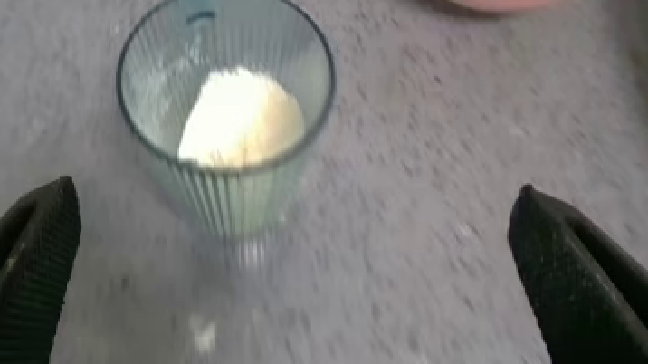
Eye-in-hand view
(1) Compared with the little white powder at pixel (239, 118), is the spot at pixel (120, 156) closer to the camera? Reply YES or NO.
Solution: NO
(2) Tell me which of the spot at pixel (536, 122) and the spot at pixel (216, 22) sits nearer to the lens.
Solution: spot at pixel (216, 22)
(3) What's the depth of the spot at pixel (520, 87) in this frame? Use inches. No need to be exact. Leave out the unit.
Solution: 14
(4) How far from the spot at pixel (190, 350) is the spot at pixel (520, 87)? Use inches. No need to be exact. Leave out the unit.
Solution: 9
